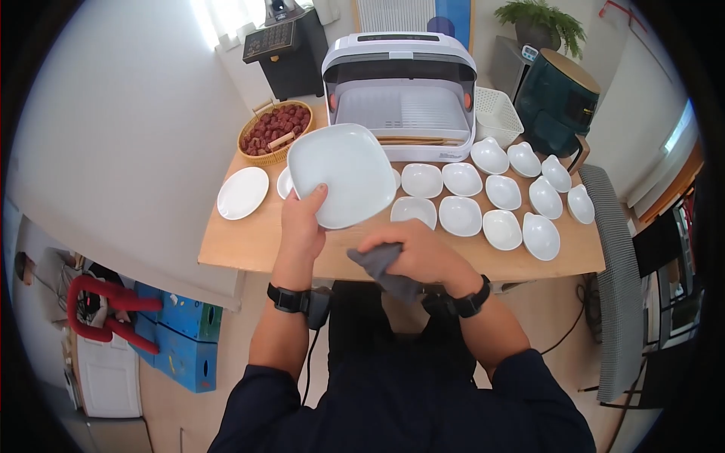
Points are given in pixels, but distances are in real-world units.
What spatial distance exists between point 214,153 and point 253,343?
1345 millimetres

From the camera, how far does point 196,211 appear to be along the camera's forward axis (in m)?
1.25

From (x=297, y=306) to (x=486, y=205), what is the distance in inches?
17.93

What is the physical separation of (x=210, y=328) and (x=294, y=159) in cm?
129.2

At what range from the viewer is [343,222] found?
1.220ft

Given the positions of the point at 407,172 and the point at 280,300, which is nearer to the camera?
the point at 280,300

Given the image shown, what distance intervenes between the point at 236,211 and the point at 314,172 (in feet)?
1.07

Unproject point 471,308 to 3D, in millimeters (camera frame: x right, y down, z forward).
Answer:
(165, 116, 292)

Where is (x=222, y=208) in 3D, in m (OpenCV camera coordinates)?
(-0.375, -0.056, 0.566)

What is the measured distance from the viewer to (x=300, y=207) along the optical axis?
33.7cm

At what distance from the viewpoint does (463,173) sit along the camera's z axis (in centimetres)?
51.1

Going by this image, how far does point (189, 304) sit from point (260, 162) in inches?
41.58

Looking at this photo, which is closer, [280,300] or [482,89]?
[280,300]

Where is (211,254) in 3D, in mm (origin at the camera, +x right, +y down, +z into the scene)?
(-402, 73, 543)

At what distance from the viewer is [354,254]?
330mm

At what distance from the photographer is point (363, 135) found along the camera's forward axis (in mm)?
382

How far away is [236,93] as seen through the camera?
112.6 cm

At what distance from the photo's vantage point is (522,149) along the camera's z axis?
1.621ft

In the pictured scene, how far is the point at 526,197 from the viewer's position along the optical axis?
18.10 inches

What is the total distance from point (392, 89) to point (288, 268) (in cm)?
64.0
